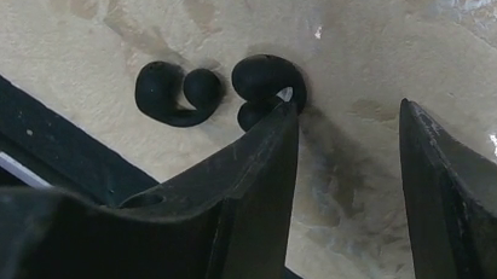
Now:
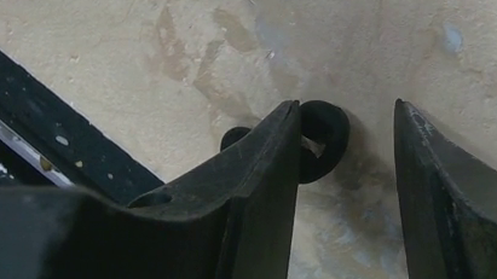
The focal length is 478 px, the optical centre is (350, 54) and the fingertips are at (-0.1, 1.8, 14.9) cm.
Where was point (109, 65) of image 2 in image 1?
[11, 8]
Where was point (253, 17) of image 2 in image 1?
out of view
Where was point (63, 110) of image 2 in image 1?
out of view
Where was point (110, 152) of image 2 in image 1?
[26, 107]
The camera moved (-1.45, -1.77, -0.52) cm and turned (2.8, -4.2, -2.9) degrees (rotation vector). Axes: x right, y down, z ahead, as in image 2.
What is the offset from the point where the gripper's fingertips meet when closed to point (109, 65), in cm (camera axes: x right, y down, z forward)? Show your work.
Same point in image 1: (11, 8)
Lens distortion: small
Corrected for the turn = (11, 8) rotated by (-2.8, 4.2, 2.9) degrees = (64, 18)
Shift in y = 18 − 65 = -47 px
Pixels from centre = 18 − 54 = -36 px
Depth = (focal length × move down − pixels from centre × move ahead) / shift = (478 × (-1.77) − (-36) × (-0.52)) / (-47) = (-846.06 − 18.72) / (-47) = -864.78 / (-47) = 18.4 cm
Right of the camera = (x − centre x) × depth / focal length = (109 − 350) × 18.4 / 478 = -9.3 cm
Down from the camera = (y − centre y) × depth / focal length = (65 − 54) × 18.4 / 478 = 0.4 cm
From the fingertips = (right, down, depth) − fingertips = (-9.3, 0.4, 18.4) − (-0.1, 1.8, 14.9) = (-9.2, -1.4, 3.5) cm
Is that point where the fingertips would close? no
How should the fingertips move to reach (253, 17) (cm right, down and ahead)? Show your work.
Same point in image 1: out of view, so can't triangulate
Depth by eye ≈ 16.2 cm
Right of the camera = (x − centre x) × depth / focal length = (253 − 350) × 16.2 / 478 = -3.3 cm
Down from the camera = (y − centre y) × depth / focal length = (17 − 54) × 16.2 / 478 = -1.3 cm
From the fingertips = (right, down, depth) − fingertips = (-3.3, -1.3, 16.2) − (-0.1, 1.8, 14.9) = (-3.2, -3.1, 1.3) cm
Is that point where the fingertips would close? no
